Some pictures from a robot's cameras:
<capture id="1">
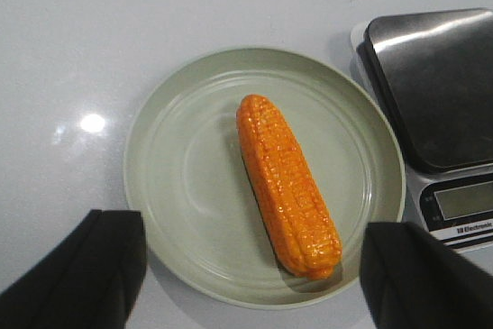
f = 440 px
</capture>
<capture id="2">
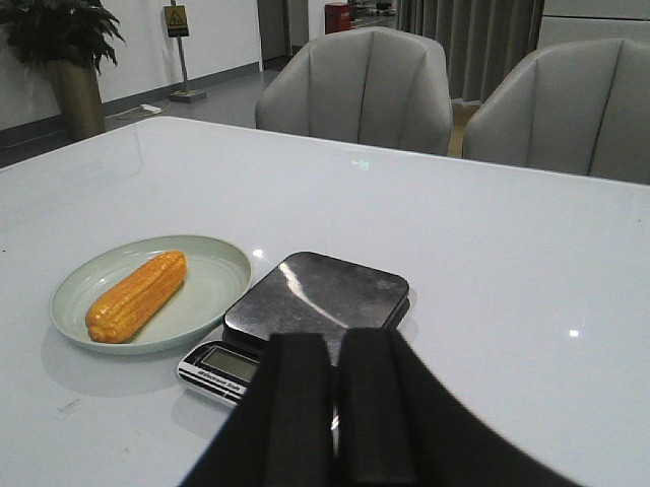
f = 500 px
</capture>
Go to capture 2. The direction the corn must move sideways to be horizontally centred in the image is right.
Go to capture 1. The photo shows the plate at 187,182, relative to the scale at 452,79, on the left.
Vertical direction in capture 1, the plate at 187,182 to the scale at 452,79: up.
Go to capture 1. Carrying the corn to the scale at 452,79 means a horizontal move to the right in the frame.
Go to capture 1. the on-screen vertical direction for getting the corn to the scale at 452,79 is up
